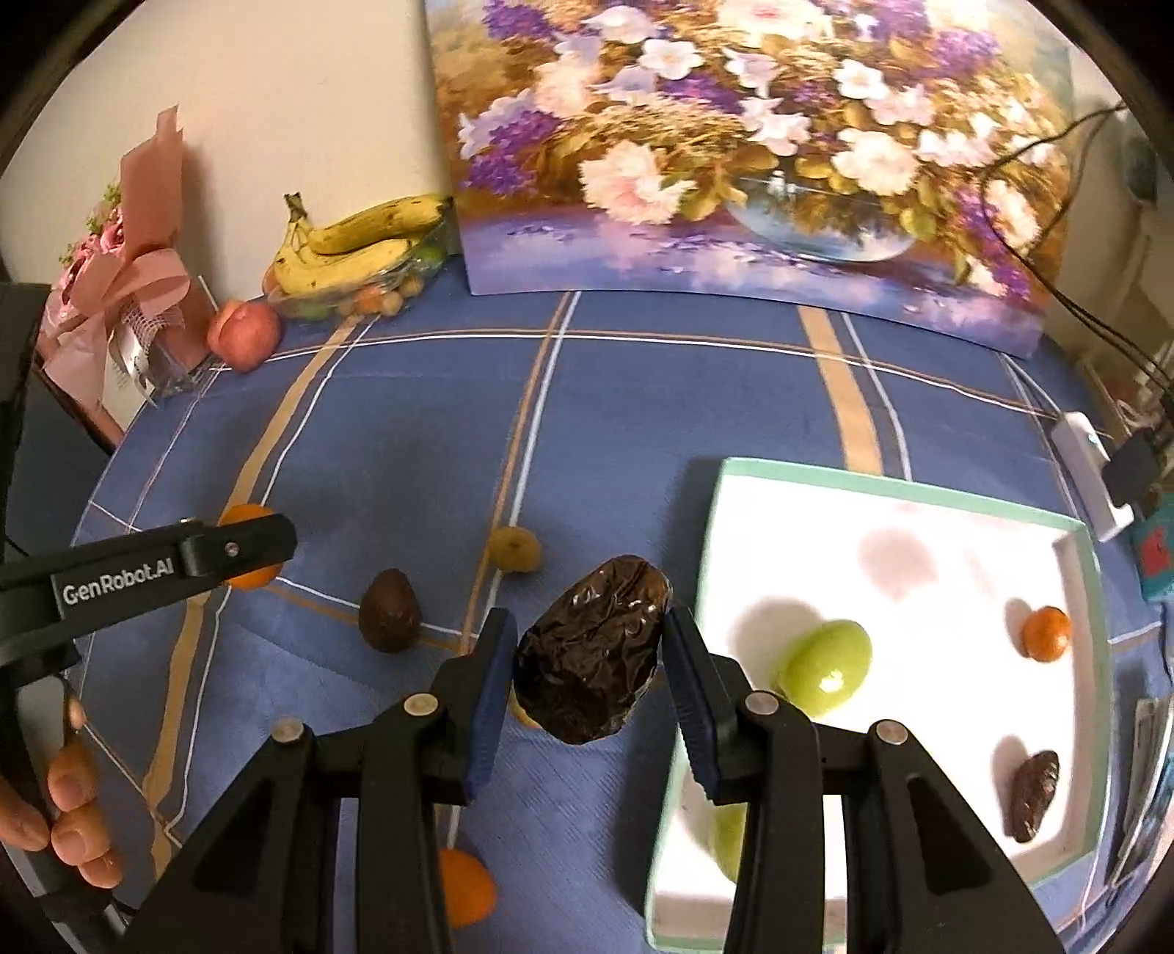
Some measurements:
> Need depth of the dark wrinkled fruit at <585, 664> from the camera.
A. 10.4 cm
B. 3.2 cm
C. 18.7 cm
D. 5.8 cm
A
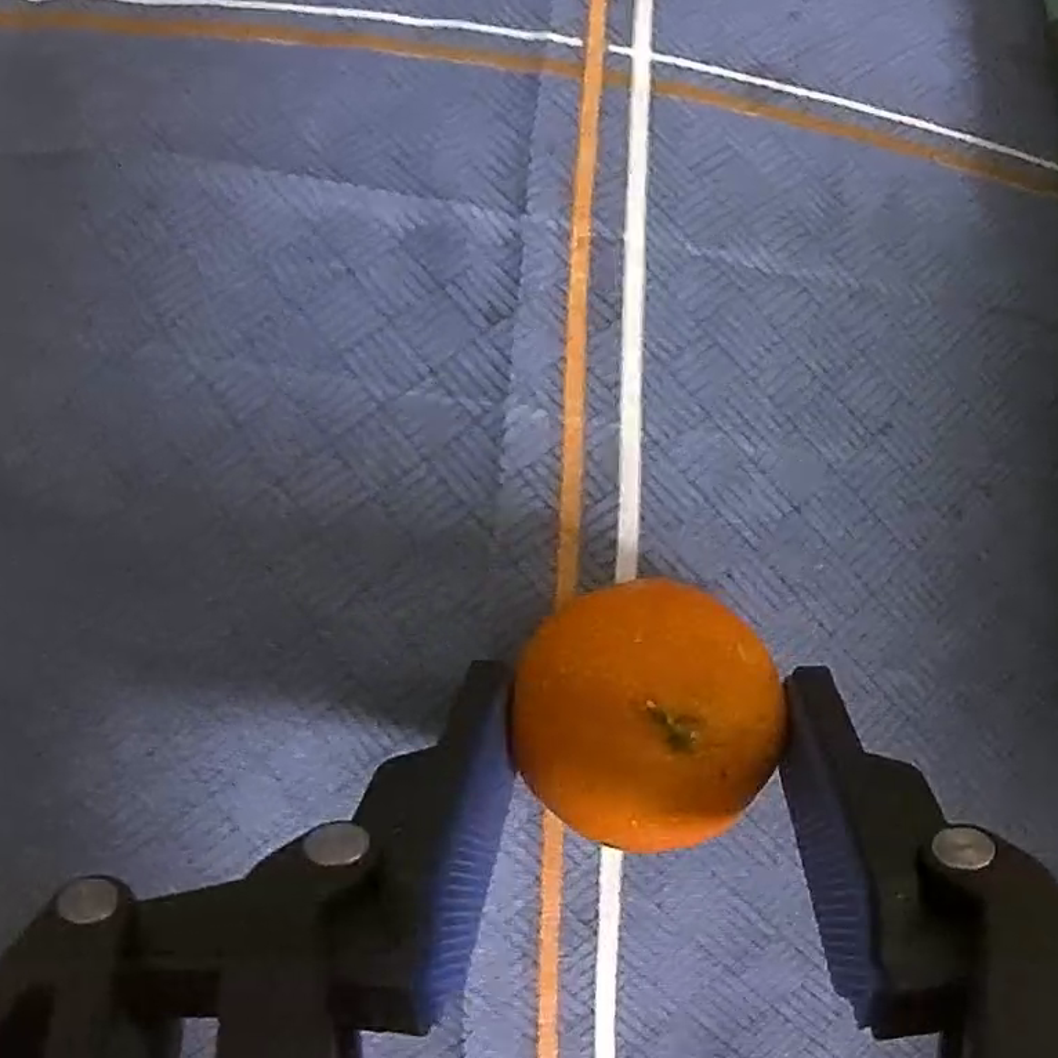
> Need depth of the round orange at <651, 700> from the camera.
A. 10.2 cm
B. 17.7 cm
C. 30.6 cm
A
